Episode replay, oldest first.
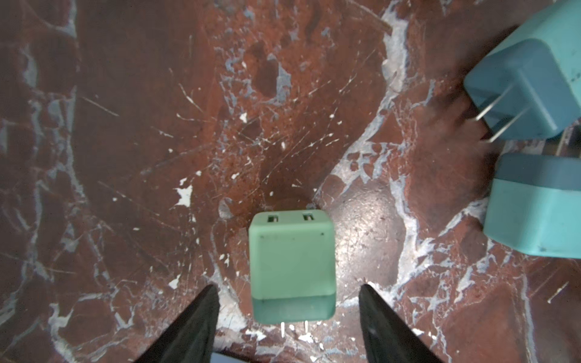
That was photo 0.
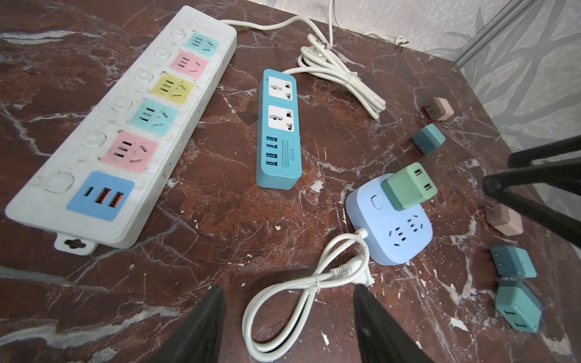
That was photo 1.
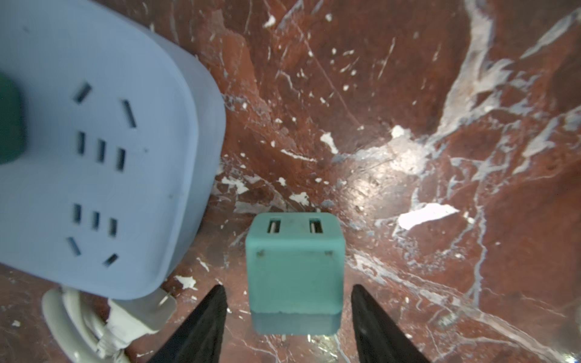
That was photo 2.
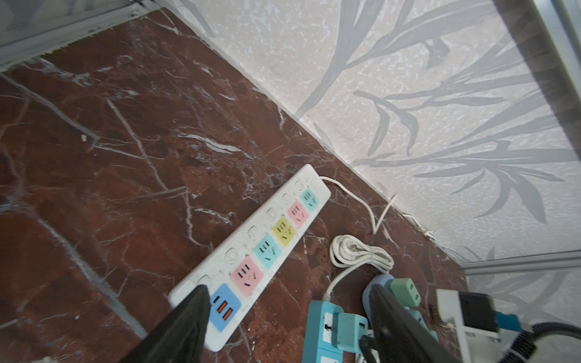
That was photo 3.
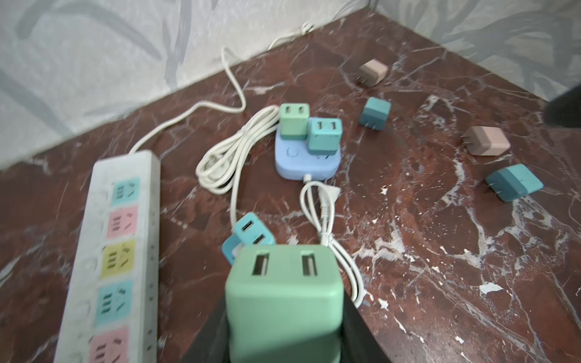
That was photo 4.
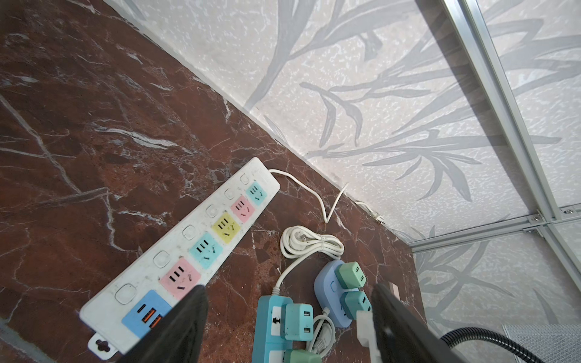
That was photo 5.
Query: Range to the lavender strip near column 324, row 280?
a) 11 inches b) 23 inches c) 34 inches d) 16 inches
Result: d
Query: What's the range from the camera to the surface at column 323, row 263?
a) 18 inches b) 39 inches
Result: a
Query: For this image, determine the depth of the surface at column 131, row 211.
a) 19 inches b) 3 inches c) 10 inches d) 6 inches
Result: c
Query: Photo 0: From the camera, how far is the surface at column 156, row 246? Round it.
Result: 5 inches
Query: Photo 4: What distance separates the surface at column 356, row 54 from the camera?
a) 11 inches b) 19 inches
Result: b
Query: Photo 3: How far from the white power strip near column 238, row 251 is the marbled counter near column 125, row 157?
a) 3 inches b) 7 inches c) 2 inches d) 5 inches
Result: b
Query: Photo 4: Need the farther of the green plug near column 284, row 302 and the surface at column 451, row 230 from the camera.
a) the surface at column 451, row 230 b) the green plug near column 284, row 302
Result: a
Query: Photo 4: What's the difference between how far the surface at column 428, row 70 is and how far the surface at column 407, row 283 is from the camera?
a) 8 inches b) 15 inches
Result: a
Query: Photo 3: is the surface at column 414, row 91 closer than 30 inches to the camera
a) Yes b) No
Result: a
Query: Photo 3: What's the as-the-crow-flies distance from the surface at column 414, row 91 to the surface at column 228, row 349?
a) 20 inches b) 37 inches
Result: a
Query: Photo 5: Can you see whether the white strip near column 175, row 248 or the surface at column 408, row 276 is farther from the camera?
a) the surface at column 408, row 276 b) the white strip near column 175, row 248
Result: a
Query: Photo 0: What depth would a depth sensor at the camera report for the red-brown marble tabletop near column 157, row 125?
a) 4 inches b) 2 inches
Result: a
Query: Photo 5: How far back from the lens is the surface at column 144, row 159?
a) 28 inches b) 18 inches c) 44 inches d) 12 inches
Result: d
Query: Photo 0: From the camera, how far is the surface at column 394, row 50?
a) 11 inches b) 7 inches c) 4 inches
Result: c
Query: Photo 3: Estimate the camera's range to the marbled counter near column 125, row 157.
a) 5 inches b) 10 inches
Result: b
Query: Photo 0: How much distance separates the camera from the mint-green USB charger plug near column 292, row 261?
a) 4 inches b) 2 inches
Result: a
